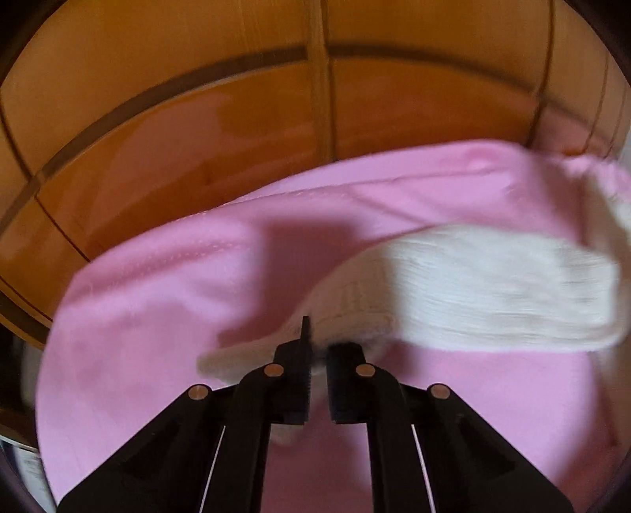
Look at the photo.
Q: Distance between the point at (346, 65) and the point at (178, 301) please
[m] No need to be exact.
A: 0.31 metres
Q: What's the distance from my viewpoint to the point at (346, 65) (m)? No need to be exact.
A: 0.21 metres
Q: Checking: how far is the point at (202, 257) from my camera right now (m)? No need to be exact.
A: 0.24 metres
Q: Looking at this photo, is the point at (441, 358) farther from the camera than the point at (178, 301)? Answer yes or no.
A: no
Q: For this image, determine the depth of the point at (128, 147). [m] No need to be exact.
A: 0.20 metres
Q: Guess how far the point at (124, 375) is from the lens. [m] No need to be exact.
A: 0.16 metres
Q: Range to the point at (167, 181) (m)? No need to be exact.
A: 0.26 metres
